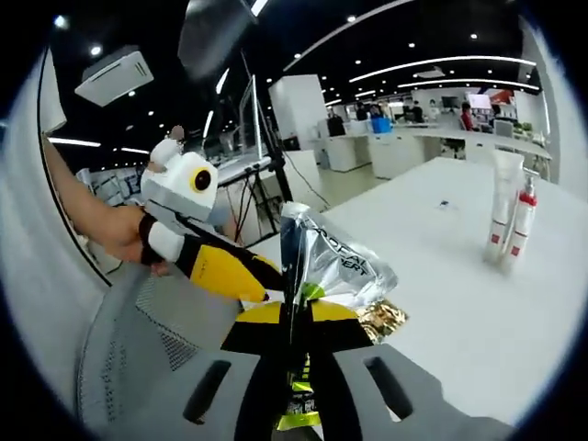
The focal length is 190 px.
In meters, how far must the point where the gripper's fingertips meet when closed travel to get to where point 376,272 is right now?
0.048

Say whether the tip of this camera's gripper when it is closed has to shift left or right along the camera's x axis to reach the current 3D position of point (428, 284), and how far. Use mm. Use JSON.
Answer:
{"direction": "right", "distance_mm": 191}

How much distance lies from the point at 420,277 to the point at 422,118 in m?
5.910

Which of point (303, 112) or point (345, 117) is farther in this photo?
point (345, 117)

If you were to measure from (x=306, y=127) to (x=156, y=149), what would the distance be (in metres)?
4.778

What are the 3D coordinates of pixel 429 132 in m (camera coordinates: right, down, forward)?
(1.953, -1.222, 2.139)

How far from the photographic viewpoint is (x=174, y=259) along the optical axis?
0.119m

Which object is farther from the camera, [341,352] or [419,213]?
[419,213]

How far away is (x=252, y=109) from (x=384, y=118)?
286.6 cm

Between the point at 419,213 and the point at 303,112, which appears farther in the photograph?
the point at 303,112

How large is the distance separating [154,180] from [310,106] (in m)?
5.016

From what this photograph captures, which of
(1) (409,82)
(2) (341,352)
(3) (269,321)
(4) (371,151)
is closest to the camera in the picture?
(2) (341,352)

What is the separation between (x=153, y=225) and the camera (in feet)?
0.409

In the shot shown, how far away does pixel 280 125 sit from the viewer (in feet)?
16.045

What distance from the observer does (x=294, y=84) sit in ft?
13.170

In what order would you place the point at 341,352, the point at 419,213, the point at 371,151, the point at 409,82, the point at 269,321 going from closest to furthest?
the point at 341,352 < the point at 269,321 < the point at 419,213 < the point at 371,151 < the point at 409,82

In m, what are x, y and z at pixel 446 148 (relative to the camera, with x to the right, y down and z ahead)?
(2.888, -1.301, 2.695)

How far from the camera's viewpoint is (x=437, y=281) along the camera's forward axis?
0.747 ft

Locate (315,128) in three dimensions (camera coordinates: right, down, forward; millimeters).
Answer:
(488, -2144, 4354)

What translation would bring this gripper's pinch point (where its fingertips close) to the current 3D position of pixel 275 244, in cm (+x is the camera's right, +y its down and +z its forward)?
(-6.0, 1.2, 33.3)

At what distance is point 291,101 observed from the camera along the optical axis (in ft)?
13.494

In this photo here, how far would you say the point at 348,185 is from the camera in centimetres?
297.4

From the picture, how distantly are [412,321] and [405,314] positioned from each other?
1.5 centimetres

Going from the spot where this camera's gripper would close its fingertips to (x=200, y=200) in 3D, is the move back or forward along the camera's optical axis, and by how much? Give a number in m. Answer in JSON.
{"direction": "forward", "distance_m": 0.055}

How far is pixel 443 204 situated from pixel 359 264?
0.467m

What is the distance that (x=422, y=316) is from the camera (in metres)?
0.190

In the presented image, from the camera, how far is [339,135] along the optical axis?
3.508 meters
